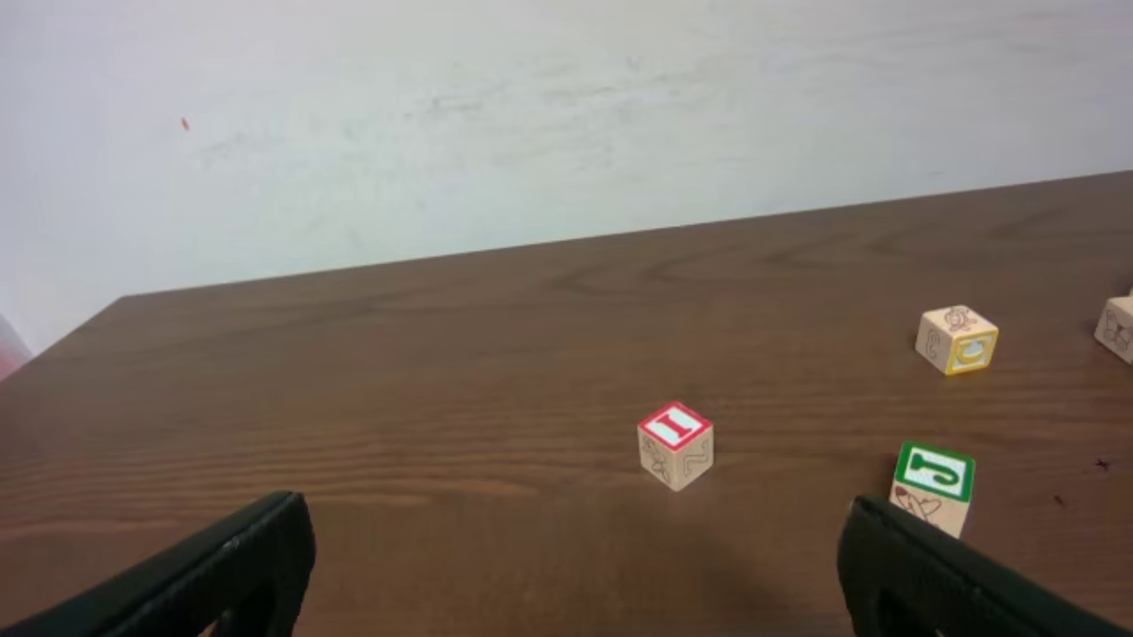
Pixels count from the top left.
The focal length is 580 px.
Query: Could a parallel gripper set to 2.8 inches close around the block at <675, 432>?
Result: Yes.
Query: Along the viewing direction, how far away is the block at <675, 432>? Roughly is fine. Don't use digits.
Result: Twelve inches.
